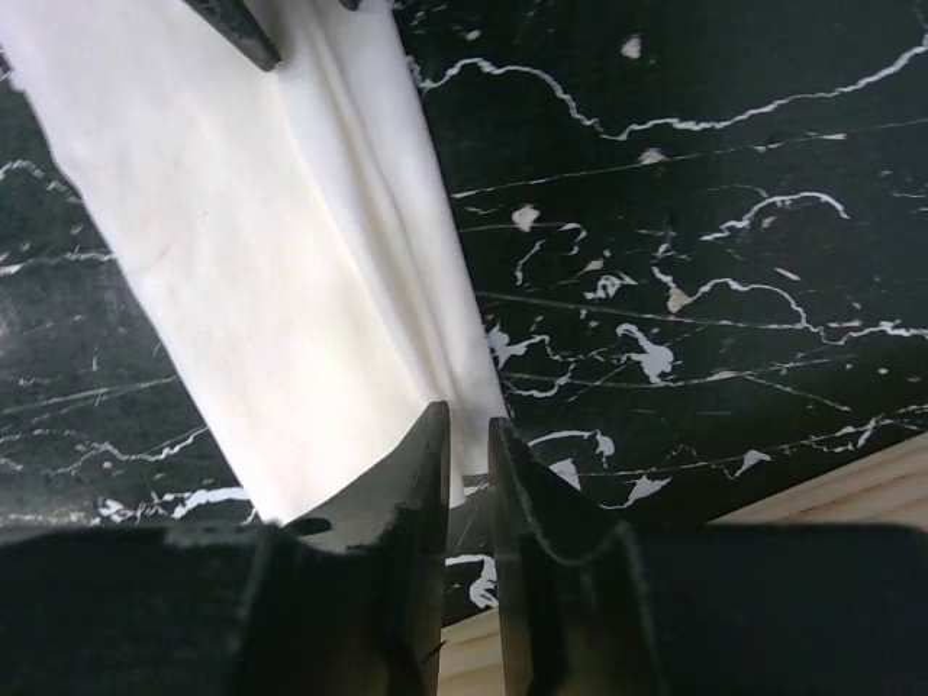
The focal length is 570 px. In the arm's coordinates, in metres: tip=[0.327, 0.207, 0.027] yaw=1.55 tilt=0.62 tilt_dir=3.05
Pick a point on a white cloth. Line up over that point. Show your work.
White cloth: at (271, 213)
Where the gripper would land: (460, 408)
Offset right in the picture ~ -0.048 m
Offset up in the picture ~ 0.055 m
Picture right, in the arm's axes = (cos(yaw), sin(yaw)) = (cos(1.55), sin(1.55)) = (0.021, 1.000)
Picture up, in the arm's axes = (-sin(yaw), cos(yaw)) = (-1.000, 0.021)
Move = offset right * picture right + offset up * picture up = -0.048 * (0.021, 1.000) + 0.055 * (-1.000, 0.021) = (-0.056, -0.047) m
New position = tip + move = (0.327, 0.207) + (-0.056, -0.047) = (0.271, 0.160) m
Distance to move = sqrt((-0.056)**2 + (-0.047)**2) = 0.073 m
Lined up before the move (within 0.02 m)? 0.073 >= 0.02, so no
